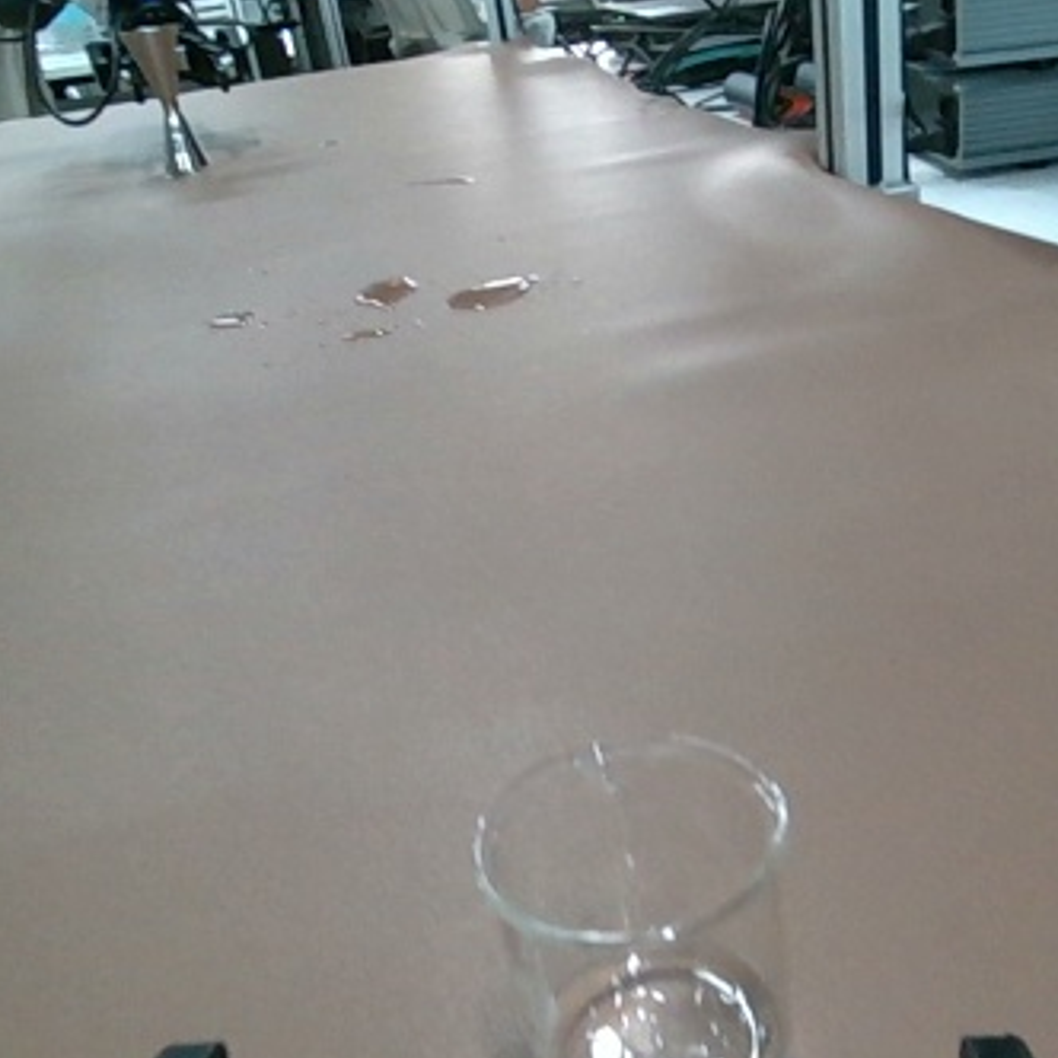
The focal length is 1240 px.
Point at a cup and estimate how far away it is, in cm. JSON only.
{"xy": [629, 855], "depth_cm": 22.3}
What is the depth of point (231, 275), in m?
0.753
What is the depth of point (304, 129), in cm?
125.3
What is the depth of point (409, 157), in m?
1.041
